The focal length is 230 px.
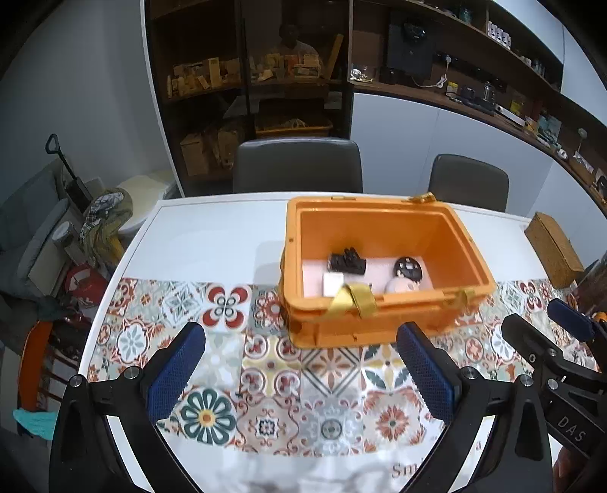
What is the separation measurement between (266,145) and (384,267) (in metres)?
0.459

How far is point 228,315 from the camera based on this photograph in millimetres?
386

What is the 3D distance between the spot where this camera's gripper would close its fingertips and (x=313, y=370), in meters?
0.238

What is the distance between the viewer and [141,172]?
1.304 meters

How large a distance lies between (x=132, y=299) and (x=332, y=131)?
1.069 metres

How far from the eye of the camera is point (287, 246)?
11.49 inches

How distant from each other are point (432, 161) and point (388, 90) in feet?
1.360

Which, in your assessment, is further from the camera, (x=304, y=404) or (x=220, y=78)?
(x=220, y=78)

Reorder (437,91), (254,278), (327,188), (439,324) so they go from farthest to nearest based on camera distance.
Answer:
1. (437,91)
2. (327,188)
3. (254,278)
4. (439,324)

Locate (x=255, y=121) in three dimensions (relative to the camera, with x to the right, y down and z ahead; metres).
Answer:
(-0.235, -0.707, 1.040)

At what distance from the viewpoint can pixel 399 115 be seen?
766 millimetres

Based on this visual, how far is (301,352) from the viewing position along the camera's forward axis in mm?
344

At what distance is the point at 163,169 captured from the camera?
51.91 inches

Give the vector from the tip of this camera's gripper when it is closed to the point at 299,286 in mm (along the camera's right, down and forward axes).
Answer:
(-1, -3, 129)

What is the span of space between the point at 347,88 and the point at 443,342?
3.059 feet

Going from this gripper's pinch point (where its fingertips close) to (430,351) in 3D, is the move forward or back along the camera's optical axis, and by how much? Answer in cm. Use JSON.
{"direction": "back", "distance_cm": 4.8}

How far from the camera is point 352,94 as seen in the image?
71.5 cm

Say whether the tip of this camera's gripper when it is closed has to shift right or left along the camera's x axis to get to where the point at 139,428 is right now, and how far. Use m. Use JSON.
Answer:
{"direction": "left", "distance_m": 0.046}

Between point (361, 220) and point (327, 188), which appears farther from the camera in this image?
point (327, 188)

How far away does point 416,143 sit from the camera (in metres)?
0.855

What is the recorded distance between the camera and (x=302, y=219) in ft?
1.220

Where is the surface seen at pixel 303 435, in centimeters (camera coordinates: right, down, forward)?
(0.4, 24.9, 25.9)

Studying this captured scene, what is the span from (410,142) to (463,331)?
84.3 centimetres

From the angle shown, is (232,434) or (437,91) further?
(437,91)

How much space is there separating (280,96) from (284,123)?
1.022 ft

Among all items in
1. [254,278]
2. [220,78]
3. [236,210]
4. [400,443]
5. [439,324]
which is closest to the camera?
[400,443]

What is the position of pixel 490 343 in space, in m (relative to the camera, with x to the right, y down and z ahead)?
(0.374, 0.169, 0.322)
